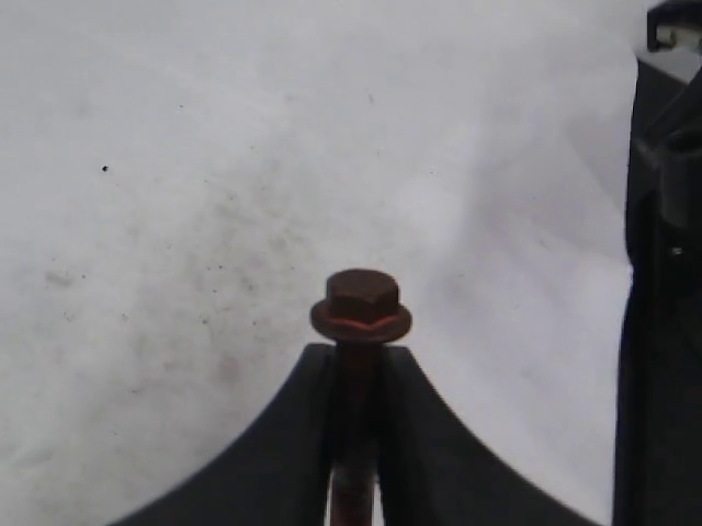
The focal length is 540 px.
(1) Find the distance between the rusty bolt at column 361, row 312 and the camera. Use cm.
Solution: ~10 cm
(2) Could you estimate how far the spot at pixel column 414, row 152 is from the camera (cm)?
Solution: ~45 cm
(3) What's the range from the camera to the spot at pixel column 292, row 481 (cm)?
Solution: ~7 cm
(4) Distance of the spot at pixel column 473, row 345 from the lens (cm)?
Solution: ~37 cm
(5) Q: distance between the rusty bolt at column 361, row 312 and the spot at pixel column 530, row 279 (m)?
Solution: ~0.35 m
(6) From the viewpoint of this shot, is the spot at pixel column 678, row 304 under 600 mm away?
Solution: yes
